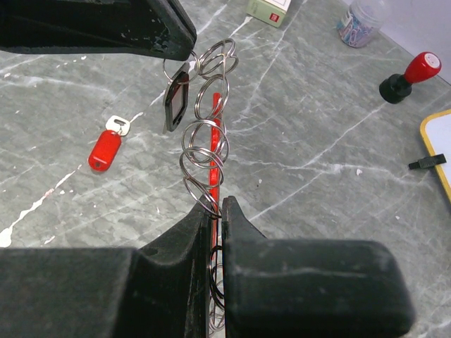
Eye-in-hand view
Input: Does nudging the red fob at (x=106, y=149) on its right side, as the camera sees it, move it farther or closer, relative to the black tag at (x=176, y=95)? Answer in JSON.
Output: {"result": "farther"}
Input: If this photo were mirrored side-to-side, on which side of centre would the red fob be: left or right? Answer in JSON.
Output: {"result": "right"}
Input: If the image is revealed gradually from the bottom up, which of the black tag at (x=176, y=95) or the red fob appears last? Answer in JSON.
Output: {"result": "the black tag"}
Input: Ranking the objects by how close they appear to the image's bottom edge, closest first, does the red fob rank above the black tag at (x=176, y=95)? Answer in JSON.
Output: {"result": "yes"}
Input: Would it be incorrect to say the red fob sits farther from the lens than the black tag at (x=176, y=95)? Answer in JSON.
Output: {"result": "no"}
